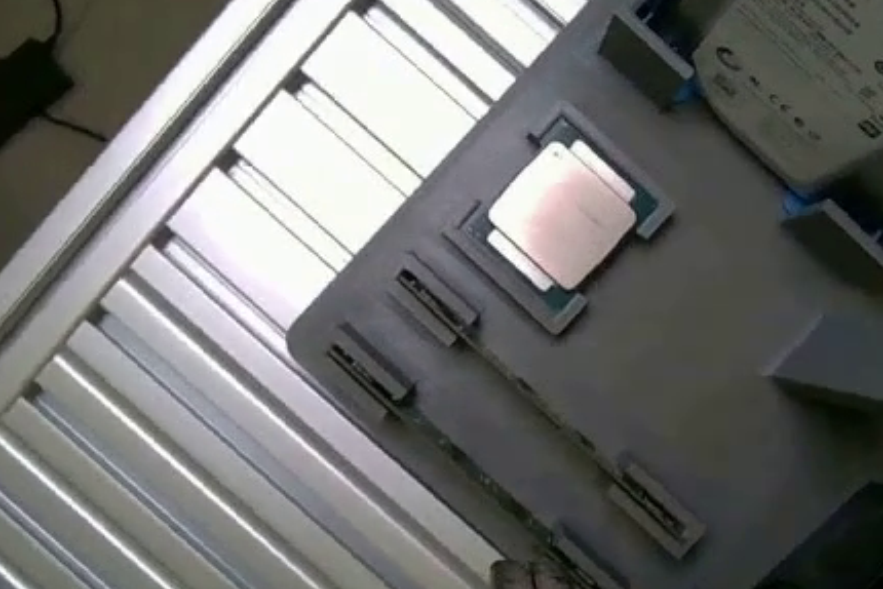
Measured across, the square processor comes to 0.043 m.
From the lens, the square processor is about 0.286 m away.
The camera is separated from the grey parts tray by 0.302 m.
